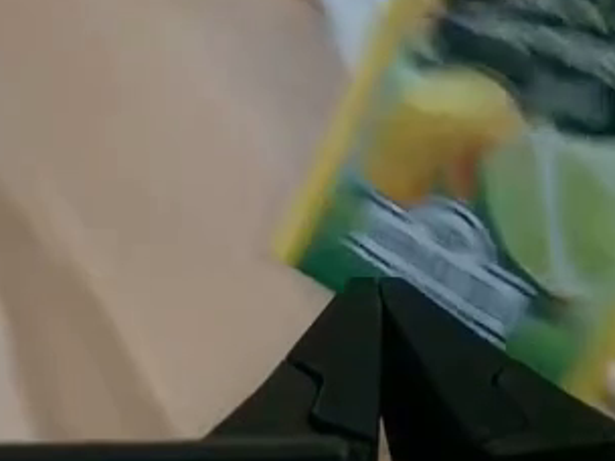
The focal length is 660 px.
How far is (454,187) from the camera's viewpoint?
12.1 cm

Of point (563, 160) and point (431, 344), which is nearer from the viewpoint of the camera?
point (431, 344)

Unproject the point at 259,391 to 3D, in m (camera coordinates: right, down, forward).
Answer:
(-0.005, 0.016, 0.068)

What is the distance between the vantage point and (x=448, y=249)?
119 millimetres

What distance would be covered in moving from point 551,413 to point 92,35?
0.524ft

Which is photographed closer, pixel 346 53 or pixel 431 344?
pixel 431 344

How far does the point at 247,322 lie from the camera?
136 mm

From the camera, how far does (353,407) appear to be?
0.064m

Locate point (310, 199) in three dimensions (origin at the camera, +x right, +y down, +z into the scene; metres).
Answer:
(0.001, -0.007, 0.136)

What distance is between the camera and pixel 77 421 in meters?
0.145

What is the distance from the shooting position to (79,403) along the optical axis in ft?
0.479

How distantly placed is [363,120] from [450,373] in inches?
2.88

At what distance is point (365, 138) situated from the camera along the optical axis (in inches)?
5.19

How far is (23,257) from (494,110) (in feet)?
0.387

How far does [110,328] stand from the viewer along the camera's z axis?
0.149 m

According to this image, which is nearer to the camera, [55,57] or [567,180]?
[567,180]

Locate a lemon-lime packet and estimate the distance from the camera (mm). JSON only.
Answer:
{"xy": [543, 156], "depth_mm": 115}

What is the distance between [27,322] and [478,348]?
0.119m
